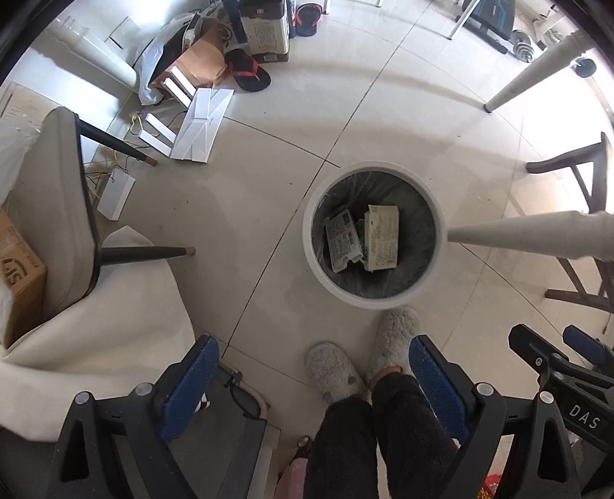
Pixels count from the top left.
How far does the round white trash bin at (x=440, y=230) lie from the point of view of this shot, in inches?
From the lens, the round white trash bin at (x=440, y=230) is about 15.4 inches away.
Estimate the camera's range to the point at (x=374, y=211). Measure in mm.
The camera sees the point at (x=374, y=211) at a depth of 491 millimetres.
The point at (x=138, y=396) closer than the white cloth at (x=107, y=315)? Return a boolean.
true
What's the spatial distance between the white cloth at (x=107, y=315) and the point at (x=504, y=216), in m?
From the white cloth at (x=107, y=315) to the point at (x=504, y=216) it is 1.098 metres.
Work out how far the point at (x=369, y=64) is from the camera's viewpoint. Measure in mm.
The distance from the camera to the point at (x=369, y=64) is 660 millimetres.
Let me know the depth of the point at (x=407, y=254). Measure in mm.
The range from the camera to the point at (x=407, y=254) is 498 millimetres.
